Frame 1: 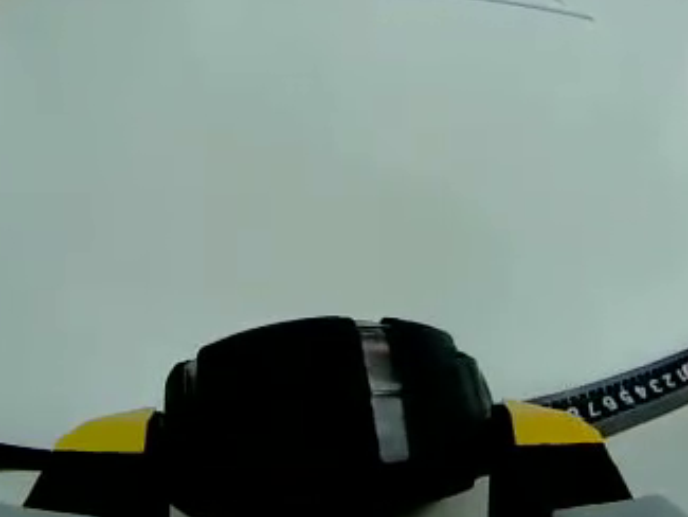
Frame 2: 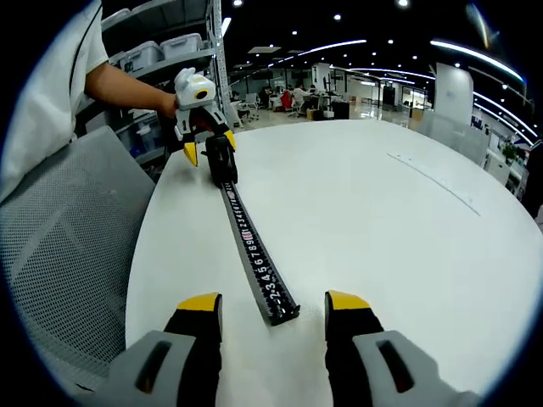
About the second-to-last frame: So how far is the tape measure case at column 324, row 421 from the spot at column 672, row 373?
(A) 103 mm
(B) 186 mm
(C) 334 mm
(B)
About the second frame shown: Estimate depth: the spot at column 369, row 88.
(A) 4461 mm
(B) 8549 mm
(A)
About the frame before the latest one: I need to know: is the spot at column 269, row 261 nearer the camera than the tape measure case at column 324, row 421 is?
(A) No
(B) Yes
(A)
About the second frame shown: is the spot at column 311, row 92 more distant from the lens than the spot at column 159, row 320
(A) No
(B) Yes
(B)
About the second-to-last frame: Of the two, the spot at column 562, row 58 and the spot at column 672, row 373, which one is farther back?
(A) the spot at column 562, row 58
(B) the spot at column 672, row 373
(A)
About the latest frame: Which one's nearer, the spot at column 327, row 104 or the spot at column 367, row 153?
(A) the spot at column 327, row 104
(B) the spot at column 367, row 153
(B)
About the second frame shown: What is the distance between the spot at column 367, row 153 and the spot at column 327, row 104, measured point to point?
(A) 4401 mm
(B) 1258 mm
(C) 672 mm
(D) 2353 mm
(A)
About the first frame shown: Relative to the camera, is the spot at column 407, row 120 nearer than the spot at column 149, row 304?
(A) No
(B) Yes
(A)
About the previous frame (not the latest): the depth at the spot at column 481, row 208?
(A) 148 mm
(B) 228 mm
(B)
